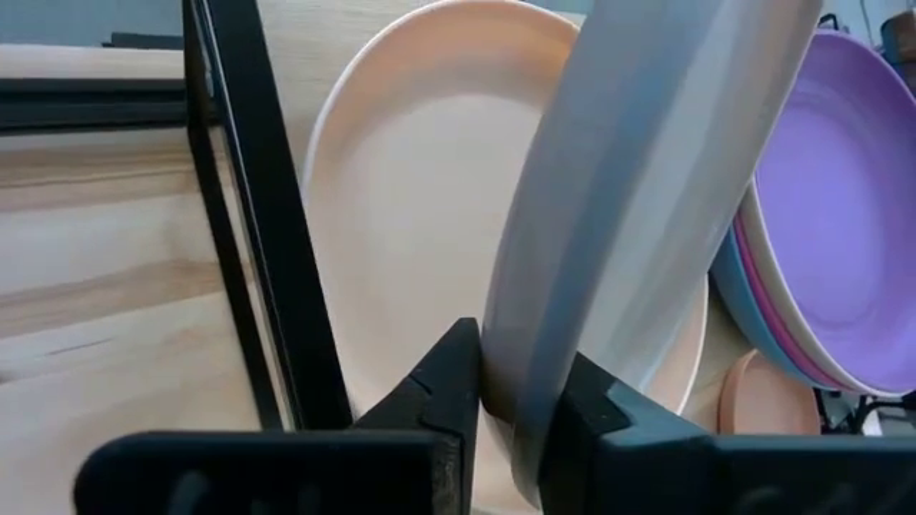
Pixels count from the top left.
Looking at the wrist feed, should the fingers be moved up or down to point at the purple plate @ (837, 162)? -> Up.
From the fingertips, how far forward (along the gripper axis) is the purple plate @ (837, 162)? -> Approx. 7.5 in.
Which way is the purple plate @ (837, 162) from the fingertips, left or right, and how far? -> 8.7 in to the right.
